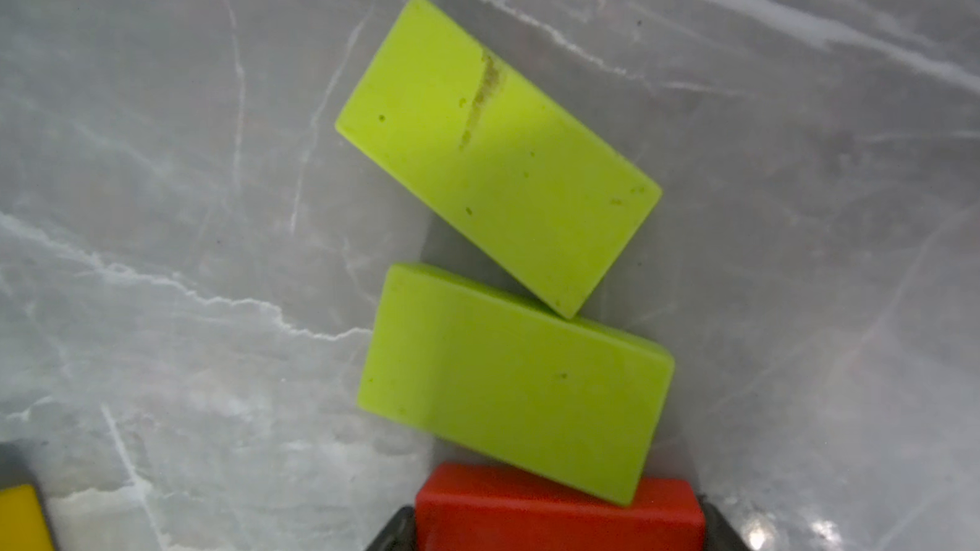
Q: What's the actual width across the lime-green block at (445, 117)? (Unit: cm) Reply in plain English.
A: The real width of the lime-green block at (445, 117) is roughly 3.0 centimeters.
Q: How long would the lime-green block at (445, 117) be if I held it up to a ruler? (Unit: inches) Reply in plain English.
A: The estimate for the length of the lime-green block at (445, 117) is 2.4 inches.
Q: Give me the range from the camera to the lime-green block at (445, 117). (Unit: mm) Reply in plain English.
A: From where the picture was taken, the lime-green block at (445, 117) is about 82 millimeters away.
